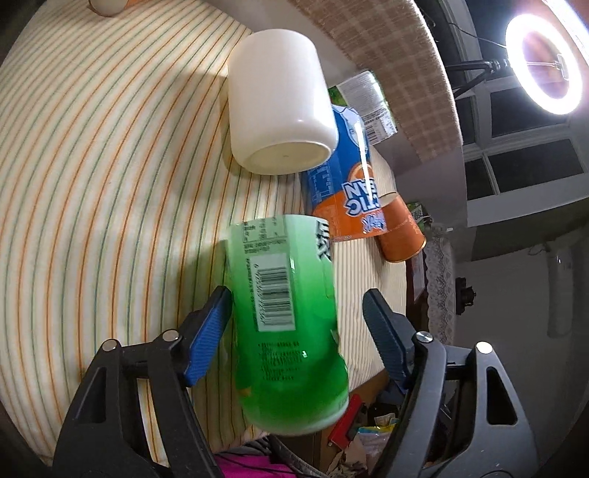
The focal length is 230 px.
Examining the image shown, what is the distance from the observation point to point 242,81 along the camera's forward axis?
120 mm

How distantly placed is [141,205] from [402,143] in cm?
51.0

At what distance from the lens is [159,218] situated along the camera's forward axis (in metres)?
0.109

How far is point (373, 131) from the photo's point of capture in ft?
0.872

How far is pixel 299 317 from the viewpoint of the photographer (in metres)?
0.097

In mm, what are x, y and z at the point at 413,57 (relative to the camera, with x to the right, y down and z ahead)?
(176, -260, 224)

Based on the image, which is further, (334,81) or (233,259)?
(334,81)

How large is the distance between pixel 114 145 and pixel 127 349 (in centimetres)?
10.4

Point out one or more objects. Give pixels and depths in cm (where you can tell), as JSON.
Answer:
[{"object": "white cup", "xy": [280, 103], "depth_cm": 11.2}, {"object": "blue-orange cup", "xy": [339, 177], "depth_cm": 17.6}, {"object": "striped cloth", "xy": [92, 184]}, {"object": "green tea cup", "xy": [287, 324], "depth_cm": 9.7}, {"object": "ring light", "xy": [545, 63]}]

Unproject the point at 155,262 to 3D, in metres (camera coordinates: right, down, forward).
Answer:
(-0.074, 0.016, 0.103)

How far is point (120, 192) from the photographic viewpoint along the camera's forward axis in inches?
3.62

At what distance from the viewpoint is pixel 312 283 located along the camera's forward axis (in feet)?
0.342

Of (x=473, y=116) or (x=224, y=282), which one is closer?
(x=224, y=282)

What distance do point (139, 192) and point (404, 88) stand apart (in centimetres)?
39.7

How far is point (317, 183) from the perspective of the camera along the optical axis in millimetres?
189

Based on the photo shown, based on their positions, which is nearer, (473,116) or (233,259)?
(233,259)

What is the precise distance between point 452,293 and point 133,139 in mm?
1310

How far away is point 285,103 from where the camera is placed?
112 millimetres
